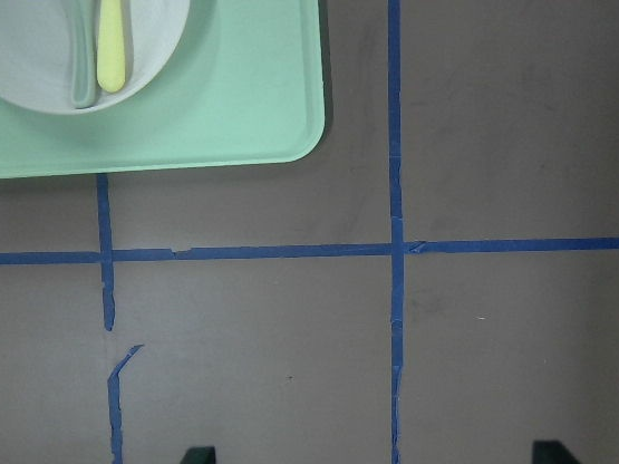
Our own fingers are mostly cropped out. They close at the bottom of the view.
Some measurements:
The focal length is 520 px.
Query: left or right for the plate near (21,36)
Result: left
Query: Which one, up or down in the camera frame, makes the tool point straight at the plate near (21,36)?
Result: up
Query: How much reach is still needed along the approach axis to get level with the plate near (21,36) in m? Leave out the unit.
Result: 0.276
